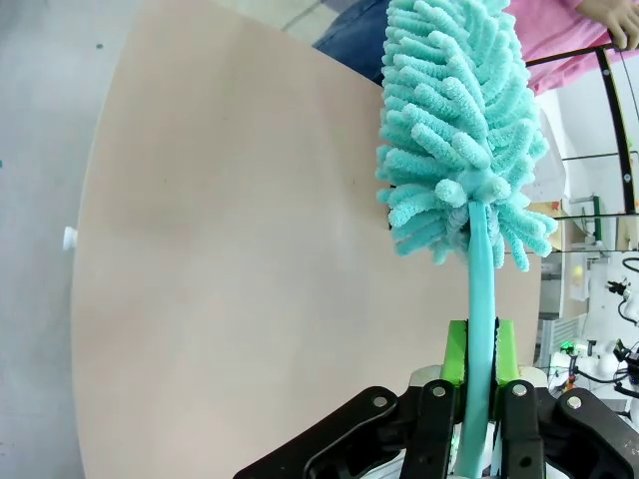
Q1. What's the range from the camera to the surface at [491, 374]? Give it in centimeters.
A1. roughly 11.2 cm

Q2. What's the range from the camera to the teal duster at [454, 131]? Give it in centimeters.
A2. roughly 13.7 cm

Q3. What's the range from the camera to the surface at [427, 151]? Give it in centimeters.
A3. roughly 13.7 cm

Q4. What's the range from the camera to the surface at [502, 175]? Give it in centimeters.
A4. roughly 13.9 cm

